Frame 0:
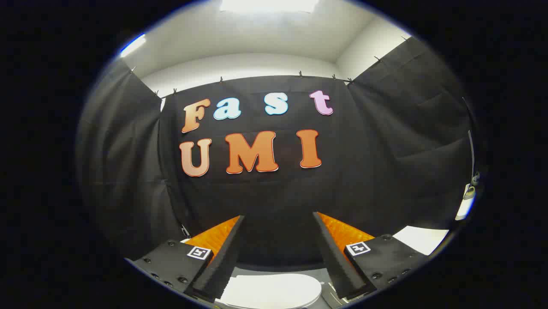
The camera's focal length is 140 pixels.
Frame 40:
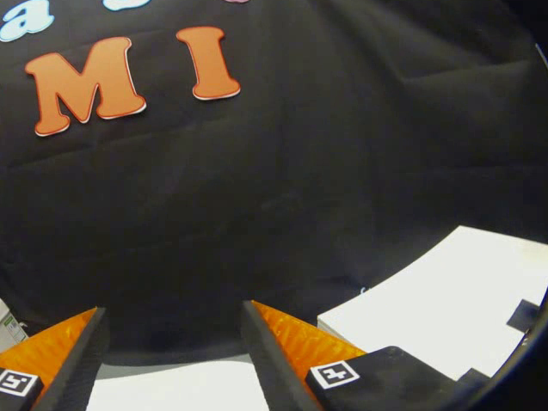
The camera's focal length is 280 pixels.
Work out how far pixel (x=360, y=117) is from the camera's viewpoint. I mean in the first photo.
45.5 inches
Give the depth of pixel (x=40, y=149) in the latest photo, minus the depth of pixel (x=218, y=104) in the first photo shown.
-18.7 inches
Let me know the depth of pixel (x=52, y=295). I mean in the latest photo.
30.4 inches
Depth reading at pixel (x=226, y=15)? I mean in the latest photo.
34.1 inches
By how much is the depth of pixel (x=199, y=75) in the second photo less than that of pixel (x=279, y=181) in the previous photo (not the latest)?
6.0 inches
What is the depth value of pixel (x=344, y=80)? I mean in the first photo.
53.9 inches
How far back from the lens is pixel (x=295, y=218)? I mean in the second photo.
41.8 inches
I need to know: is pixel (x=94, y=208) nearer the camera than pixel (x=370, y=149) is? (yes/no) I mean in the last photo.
yes
